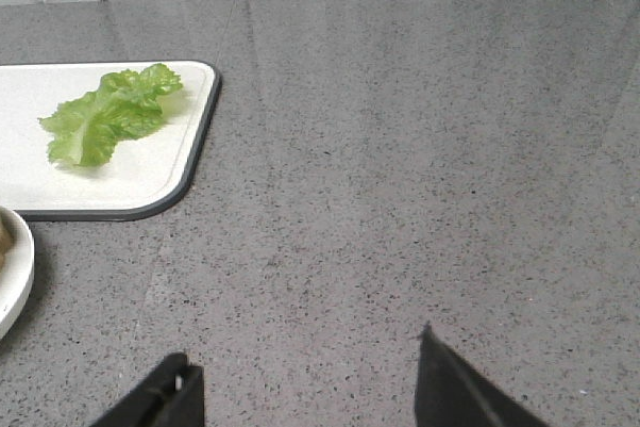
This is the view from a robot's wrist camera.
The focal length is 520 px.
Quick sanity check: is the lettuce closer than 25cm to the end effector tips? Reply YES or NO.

NO.

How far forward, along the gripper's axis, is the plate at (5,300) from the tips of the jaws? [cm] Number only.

21.7

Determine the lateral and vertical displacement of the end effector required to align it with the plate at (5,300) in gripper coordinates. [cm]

left: 19.8 / down: 8.9

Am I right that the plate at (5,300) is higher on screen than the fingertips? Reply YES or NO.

YES.

